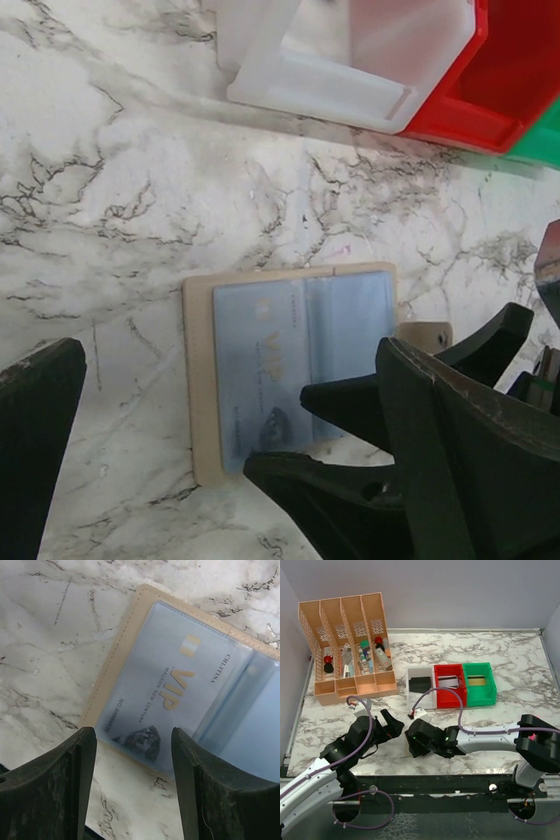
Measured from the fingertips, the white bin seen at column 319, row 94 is 16 centimetres away.
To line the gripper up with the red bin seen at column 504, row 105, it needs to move 18 centimetres to the right.
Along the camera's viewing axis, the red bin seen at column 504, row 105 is 35 centimetres out.
